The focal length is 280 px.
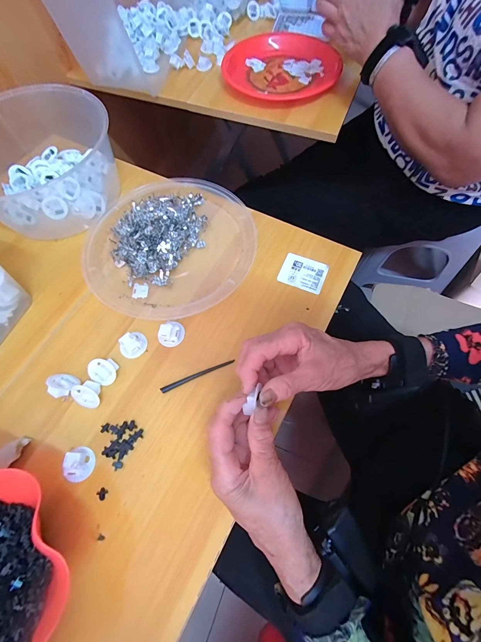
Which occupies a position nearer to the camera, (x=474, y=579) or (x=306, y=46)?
(x=474, y=579)

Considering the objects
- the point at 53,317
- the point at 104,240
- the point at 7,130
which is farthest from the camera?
the point at 7,130

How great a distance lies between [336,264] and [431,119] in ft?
0.80

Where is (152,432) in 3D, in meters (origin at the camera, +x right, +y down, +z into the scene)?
(-0.095, 0.120, 0.307)

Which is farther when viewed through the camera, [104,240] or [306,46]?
[306,46]

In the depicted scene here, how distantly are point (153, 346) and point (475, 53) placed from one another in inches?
22.08

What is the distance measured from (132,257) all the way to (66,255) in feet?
0.33

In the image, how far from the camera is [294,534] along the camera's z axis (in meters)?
0.22

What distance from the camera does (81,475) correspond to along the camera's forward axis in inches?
11.20

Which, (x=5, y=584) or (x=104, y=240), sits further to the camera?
(x=104, y=240)

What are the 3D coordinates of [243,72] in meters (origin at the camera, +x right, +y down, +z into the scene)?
(0.006, -0.479, 0.546)

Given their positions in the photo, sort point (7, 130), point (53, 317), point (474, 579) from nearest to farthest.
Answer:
point (474, 579) → point (53, 317) → point (7, 130)

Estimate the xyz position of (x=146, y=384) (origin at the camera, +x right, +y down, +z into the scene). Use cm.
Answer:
(-10.8, 7.4, 32.6)

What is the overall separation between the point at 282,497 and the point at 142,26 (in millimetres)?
808

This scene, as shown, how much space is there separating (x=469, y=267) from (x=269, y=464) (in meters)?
0.81

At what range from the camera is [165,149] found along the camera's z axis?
0.89m

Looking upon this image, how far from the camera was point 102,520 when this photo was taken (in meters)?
0.27

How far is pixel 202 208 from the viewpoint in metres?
0.43

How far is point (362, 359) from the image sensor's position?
10.63 inches

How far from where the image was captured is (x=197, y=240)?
399mm

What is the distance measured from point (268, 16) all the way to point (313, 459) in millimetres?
1015

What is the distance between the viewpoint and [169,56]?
0.55 m

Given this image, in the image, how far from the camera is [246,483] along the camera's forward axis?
233 mm
